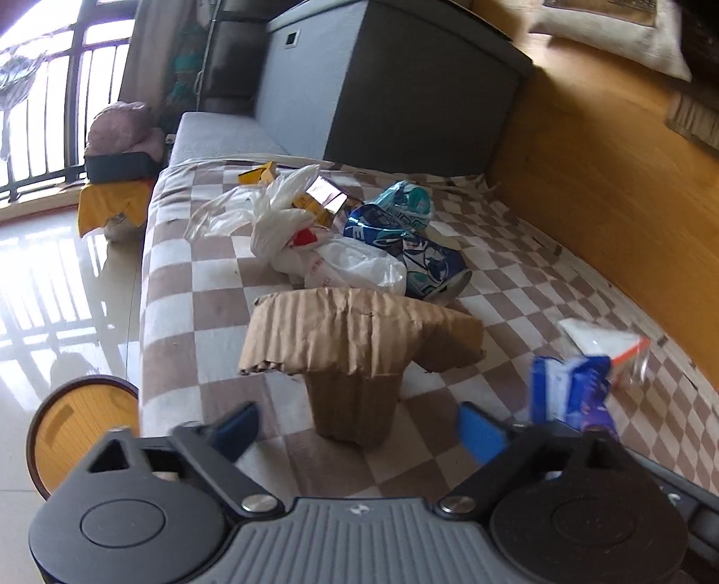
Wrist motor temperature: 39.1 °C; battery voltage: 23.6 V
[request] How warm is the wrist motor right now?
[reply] 39.1 °C
[request] Tell me which of the white plastic bag at (355,265) and the round wooden-topped bin lid at (83,431) sits nearer to the lens. Return JSON.
[reply] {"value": "white plastic bag"}
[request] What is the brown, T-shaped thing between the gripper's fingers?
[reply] It looks like a piece of crumpled brown cardboard.
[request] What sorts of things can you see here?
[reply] Cardboard, plastic bags, crumpled wrappers, a checkered cloth, a grey box and a round wooden-topped item
[request] What's the range from the camera to the dark grey cabinet at (405,90)? Use cm. Roughly is fine. Return JSON.
[reply] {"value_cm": 42}
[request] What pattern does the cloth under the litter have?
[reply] A brown and white check
